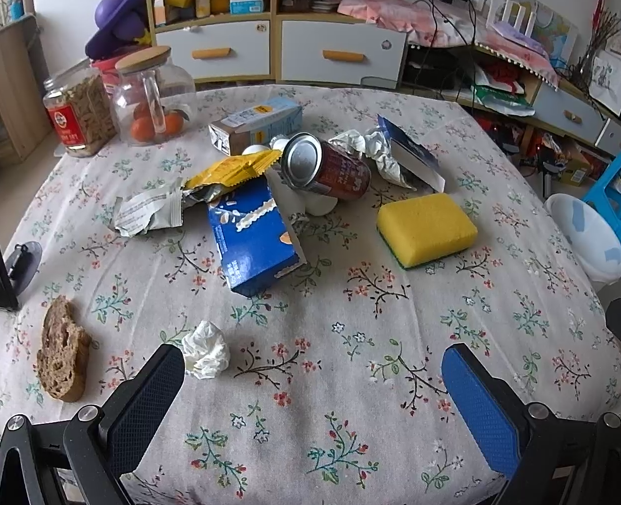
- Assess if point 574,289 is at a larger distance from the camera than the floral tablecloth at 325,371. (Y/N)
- Y
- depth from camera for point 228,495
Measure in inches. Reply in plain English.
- The estimated depth of point 228,495 from the camera is 6.0 inches.
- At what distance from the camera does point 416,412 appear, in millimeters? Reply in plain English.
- The camera sees point 416,412 at a depth of 198 millimeters.
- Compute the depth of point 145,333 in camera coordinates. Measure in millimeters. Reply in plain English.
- The distance between the lens and point 145,333 is 223 millimeters.
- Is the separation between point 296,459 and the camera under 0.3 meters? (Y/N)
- Y
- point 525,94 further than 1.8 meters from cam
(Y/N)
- N
